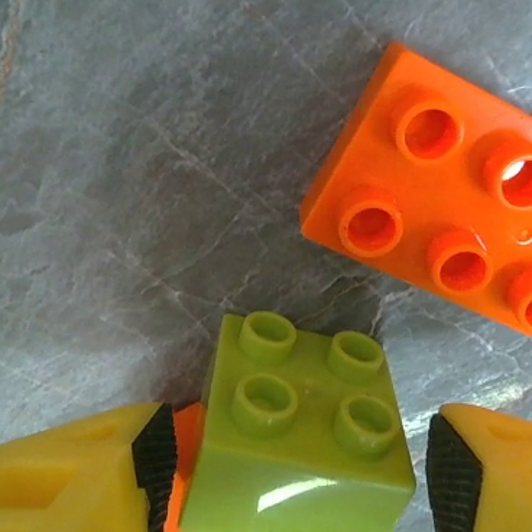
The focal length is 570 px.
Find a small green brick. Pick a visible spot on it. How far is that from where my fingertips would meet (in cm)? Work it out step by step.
Where the fingertips would meet: pixel (300, 428), depth: about 9.4 cm
Small green brick: pixel (302, 470), depth: about 7.9 cm
Forward = object depth - fingertip depth = 7.9 - 9.4 = -1.5 cm
Right of the fingertips: about 0.0 cm
Down from the fingertips: about 0.1 cm
Distance = sqrt(forward^2 + right^2 + down^2) = sqrt((-1.5)^2 + 0.0^2 + 0.1^2) = 1.5 cm
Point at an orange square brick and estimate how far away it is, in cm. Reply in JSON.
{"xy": [443, 187], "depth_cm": 8.4}
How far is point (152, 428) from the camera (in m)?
0.081
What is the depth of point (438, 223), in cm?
8.7
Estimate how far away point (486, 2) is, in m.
0.082
